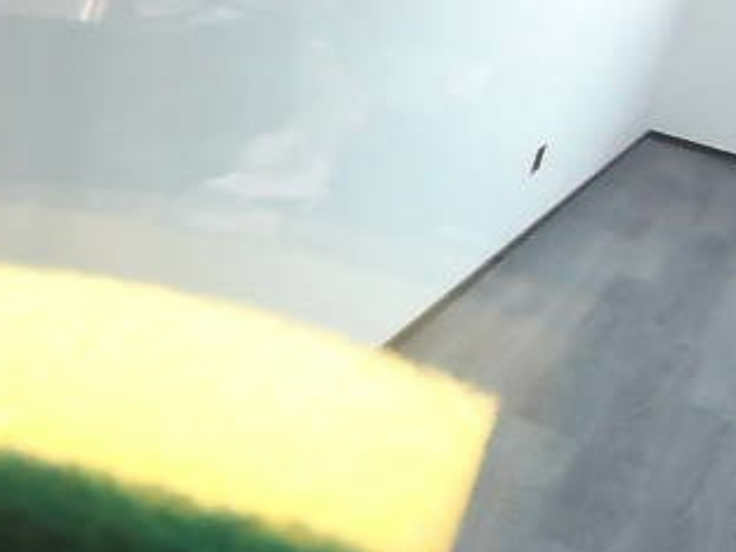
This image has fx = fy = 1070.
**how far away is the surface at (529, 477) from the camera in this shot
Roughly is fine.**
2.4 m

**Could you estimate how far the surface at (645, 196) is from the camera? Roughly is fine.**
5.1 m

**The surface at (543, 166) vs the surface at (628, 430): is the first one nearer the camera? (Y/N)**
N

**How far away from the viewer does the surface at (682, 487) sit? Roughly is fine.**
2.5 m

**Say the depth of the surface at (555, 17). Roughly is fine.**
2.8 m

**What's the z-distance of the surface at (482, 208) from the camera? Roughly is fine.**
3.1 m

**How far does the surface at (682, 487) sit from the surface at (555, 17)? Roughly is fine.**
1.2 m

